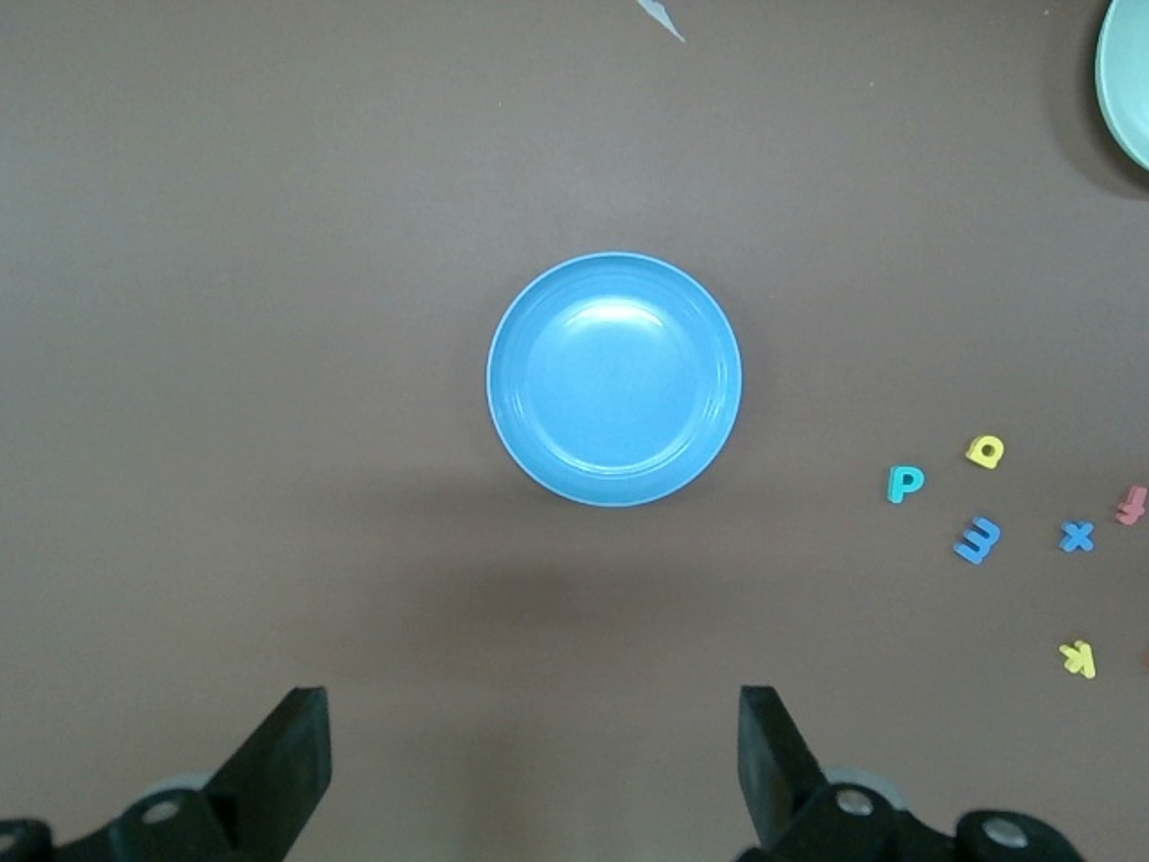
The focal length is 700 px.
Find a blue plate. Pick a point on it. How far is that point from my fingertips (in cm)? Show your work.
Where the fingertips would meet: pixel (536, 702), depth ≈ 16.4 cm
Blue plate: pixel (613, 367), depth ≈ 55.7 cm
Forward = object depth - fingertip depth = 55.7 - 16.4 = 39.3 cm
Right of the fingertips ≈ 3.7 cm
Down from the fingertips ≈ -12.0 cm
Distance = sqrt(forward^2 + right^2 + down^2) = sqrt(39.3^2 + 3.7^2 + (-12.0)^2) = 41.3 cm
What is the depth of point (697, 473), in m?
0.55
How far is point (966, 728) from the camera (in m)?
0.61
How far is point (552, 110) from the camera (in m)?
0.53
